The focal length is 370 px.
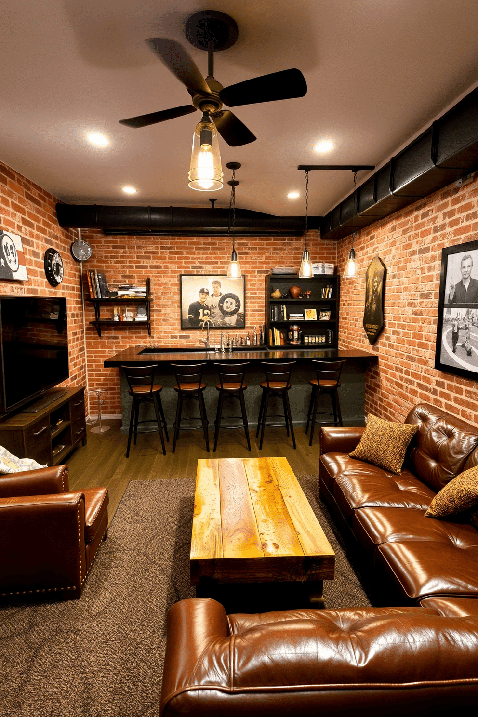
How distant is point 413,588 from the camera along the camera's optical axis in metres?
1.55

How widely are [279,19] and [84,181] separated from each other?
2.88 meters

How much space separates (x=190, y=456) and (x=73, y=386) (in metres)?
2.07

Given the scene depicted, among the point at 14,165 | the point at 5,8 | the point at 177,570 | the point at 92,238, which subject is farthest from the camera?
the point at 92,238

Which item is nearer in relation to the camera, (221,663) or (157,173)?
(221,663)

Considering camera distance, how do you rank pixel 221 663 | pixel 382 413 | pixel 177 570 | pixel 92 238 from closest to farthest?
pixel 221 663, pixel 177 570, pixel 382 413, pixel 92 238

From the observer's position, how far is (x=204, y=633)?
3.16 ft

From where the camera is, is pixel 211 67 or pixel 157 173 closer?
pixel 211 67

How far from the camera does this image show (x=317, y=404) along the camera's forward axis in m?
4.47

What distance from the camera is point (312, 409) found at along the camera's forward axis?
15.2 ft

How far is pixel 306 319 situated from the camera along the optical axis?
5750mm

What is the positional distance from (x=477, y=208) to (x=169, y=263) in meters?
4.06

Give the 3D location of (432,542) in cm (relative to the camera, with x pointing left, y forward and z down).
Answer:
(-96, 182, 91)

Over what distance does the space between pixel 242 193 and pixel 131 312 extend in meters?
2.40

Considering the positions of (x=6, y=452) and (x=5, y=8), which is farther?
(x=6, y=452)

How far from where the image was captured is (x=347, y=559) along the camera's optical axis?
2309mm

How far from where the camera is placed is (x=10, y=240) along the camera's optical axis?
3.26m

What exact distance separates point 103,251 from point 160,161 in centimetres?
250

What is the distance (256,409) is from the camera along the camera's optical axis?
4.66 m

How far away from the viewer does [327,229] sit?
5.11m

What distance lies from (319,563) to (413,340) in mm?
2452

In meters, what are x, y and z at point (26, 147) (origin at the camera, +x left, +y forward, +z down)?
(1.71, 2.96, -1.70)

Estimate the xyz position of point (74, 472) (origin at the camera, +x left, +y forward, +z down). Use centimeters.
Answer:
(157, 351, 109)
